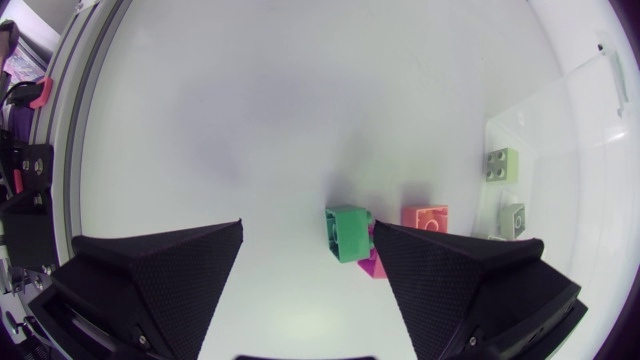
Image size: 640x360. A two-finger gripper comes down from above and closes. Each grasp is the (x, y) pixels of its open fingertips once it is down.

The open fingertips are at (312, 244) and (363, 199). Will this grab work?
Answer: Yes

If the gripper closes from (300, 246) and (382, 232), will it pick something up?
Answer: No

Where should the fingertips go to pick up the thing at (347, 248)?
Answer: [[319, 271], [365, 185]]

